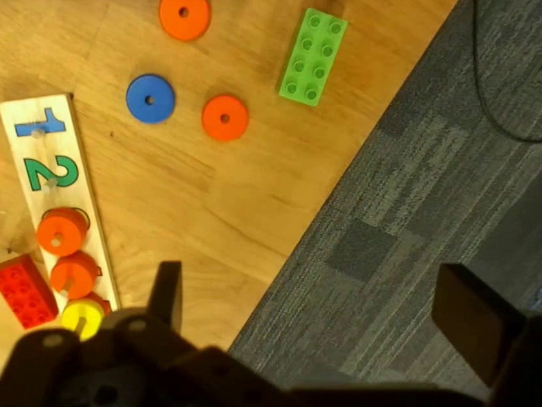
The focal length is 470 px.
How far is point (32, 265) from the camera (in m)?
0.418
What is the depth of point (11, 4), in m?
0.346
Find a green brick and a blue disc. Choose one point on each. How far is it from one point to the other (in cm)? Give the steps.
Green brick: pixel (315, 44), depth: about 34.7 cm
Blue disc: pixel (149, 98), depth: about 37.3 cm
Offset in the image plane: about 13.0 cm
Depth offset = 37.3 - 34.7 = 2.6 cm
Distance = sqrt(offset in the image plane^2 + depth offset^2) = sqrt(13.0^2 + 2.6^2) = 13.3 cm
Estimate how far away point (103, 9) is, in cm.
35.0
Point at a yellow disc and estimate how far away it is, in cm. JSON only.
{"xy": [83, 314], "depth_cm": 41.6}
